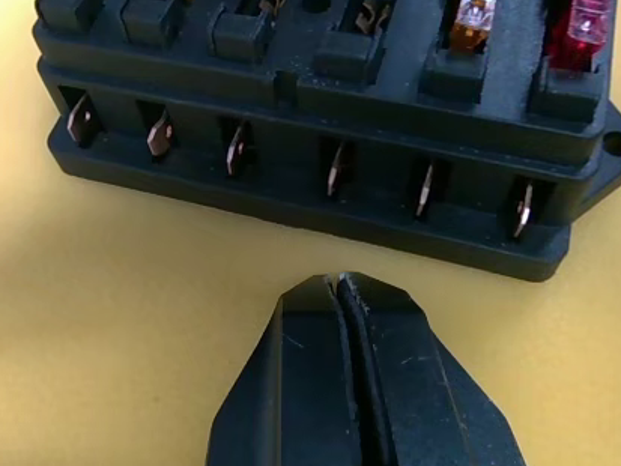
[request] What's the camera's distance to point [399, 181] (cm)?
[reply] Somewhere near 9.8 cm.
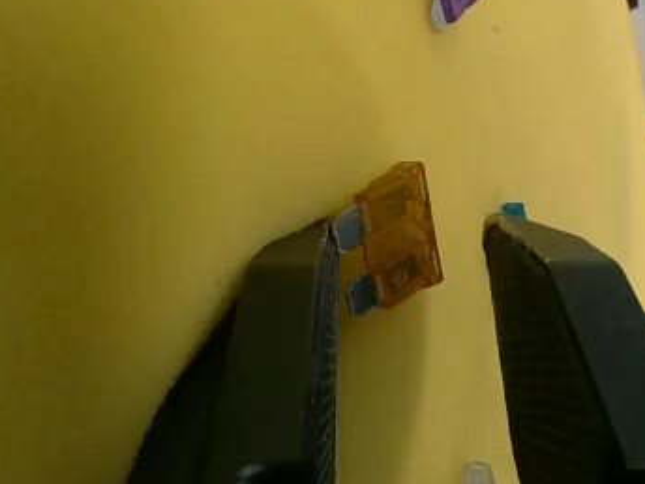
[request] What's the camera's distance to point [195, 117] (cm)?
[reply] Somewhere near 7.2 cm.
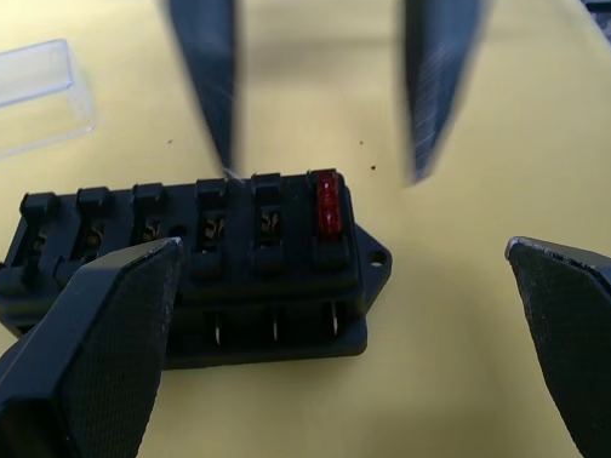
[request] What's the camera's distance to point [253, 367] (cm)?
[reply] Somewhere near 12.6 cm.
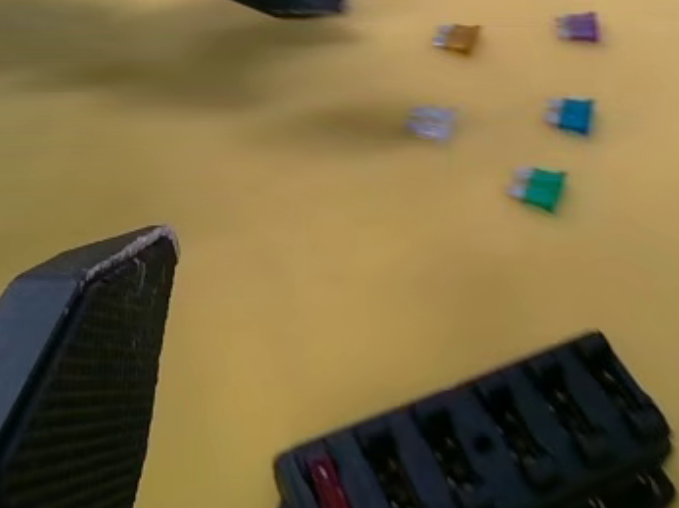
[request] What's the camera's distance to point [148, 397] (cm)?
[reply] Somewhere near 9.4 cm.
